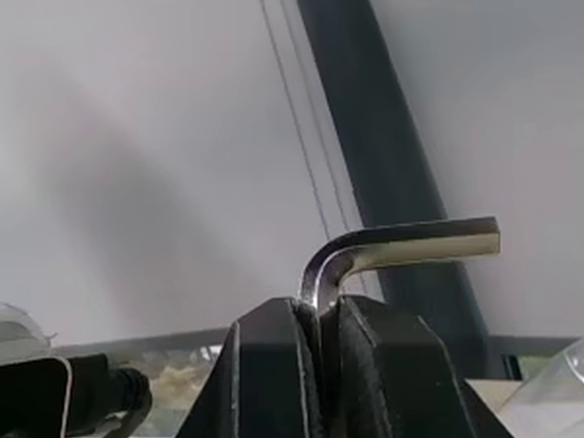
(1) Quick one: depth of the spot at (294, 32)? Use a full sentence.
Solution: In camera coordinates, the spot at (294, 32) has a depth of 33.8 inches.
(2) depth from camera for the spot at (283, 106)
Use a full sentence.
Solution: The estimated depth of the spot at (283, 106) from the camera is 35.3 inches.
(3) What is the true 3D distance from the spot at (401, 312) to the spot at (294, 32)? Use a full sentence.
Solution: Going straight from the spot at (401, 312) to the spot at (294, 32) covers 31.4 inches.
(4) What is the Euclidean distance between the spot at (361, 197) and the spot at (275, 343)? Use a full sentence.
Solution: The distance of the spot at (361, 197) from the spot at (275, 343) is about 30.5 inches.
